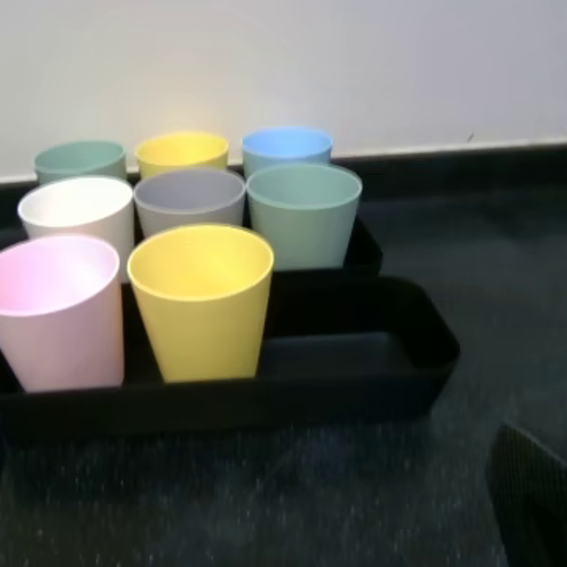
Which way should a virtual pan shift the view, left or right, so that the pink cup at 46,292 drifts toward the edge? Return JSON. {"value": "right"}
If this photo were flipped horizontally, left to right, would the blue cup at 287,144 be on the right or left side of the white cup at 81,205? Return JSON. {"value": "left"}
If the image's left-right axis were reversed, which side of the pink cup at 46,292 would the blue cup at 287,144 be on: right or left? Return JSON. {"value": "left"}
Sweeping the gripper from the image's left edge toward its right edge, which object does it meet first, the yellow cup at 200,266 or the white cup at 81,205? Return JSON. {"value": "the white cup"}
